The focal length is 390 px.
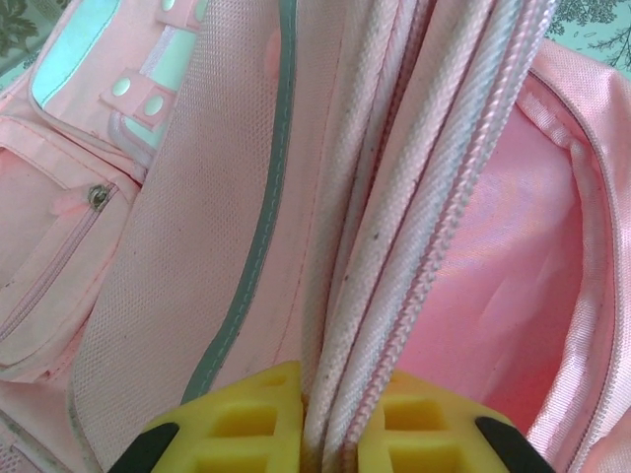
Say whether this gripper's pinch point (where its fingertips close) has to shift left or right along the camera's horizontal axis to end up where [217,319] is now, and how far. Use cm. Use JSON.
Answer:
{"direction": "left", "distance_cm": 4.5}

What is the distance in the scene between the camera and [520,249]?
160 millimetres

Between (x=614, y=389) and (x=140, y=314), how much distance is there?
18.7cm

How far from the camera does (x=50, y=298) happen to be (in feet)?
0.646

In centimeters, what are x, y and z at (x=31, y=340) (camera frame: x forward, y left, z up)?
(18.8, 14.2, -5.1)

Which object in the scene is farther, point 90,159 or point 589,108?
point 90,159

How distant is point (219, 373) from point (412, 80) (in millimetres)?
136

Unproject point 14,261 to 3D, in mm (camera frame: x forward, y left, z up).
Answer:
(209, 167, -13)

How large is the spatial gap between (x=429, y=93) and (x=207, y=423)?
0.215 feet

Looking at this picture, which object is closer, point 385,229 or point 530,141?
point 385,229

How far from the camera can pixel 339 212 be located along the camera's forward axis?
6.9 cm

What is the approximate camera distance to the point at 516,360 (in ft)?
0.485

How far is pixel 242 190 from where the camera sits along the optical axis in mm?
172

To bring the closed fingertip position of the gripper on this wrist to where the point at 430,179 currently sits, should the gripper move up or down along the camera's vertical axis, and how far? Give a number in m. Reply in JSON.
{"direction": "up", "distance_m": 0.043}

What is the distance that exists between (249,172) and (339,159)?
10.9 cm

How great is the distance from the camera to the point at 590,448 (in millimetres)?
131

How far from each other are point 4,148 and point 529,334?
297 millimetres

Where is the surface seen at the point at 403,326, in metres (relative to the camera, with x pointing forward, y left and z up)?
(0.063, -0.014, -0.015)

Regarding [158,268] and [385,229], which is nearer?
[385,229]

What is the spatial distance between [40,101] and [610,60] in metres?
0.396

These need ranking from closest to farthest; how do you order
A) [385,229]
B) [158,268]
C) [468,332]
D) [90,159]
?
[385,229] < [468,332] < [158,268] < [90,159]

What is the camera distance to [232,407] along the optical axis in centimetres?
7.1

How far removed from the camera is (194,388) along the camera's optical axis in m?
0.156

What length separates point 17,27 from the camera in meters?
0.374

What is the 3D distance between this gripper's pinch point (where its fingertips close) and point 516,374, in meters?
0.091

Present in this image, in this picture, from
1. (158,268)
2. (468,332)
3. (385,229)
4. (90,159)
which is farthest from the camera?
(90,159)

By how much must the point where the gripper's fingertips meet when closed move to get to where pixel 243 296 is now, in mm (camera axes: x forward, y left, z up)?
(69, 34, 9)
